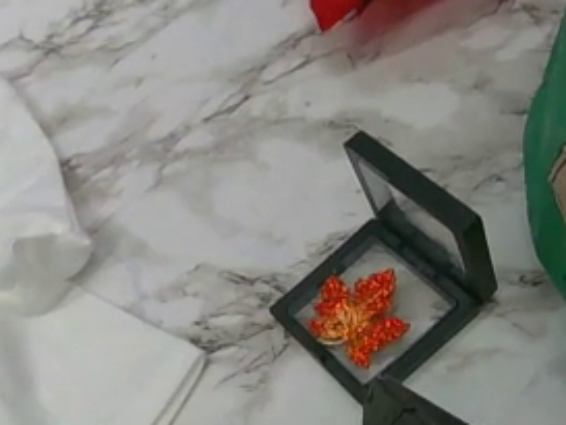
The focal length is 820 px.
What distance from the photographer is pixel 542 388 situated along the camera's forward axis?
1.166ft

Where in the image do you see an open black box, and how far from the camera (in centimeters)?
(434, 218), 33.3 centimeters

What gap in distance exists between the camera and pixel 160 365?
0.405 metres

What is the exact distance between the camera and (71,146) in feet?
1.679

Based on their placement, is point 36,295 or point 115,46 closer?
point 36,295

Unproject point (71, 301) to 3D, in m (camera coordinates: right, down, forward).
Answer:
(-0.118, 0.049, 0.441)

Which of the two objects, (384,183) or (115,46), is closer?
(384,183)

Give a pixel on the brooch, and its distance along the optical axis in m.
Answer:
(357, 312), 0.381 m

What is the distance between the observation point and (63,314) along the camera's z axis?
1.435ft

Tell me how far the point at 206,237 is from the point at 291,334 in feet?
0.264

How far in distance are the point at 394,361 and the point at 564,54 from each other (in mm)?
143

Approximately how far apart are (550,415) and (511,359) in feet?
0.095

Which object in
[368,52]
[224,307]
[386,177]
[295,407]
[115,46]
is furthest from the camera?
[115,46]

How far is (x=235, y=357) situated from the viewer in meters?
0.402

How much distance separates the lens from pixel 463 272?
36.1cm

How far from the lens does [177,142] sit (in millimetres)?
488

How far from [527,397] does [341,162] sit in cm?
15.7

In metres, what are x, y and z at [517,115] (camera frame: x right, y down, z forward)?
(0.115, -0.047, 0.432)

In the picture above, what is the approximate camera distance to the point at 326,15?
1.505 feet
